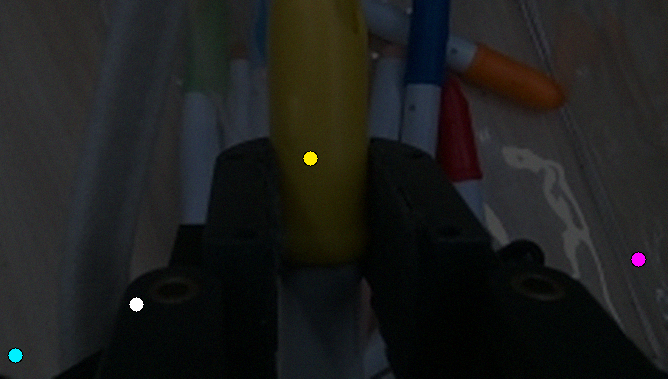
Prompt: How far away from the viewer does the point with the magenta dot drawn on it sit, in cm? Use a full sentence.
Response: The depth of the point with the magenta dot drawn on it is 29.4 centimetres.

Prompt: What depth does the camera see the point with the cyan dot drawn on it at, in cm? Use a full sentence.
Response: The z-distance from the camera to the point with the cyan dot drawn on it is 23.9 centimetres.

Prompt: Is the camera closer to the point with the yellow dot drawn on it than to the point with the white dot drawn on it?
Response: No.

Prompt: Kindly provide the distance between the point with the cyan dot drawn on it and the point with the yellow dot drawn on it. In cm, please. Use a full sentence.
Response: Going straight from the point with the cyan dot drawn on it to the point with the yellow dot drawn on it covers 20.0 centimetres.

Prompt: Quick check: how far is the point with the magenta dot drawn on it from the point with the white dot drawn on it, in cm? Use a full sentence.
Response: The direct distance between the point with the magenta dot drawn on it and the point with the white dot drawn on it works out to 27.8 centimetres.

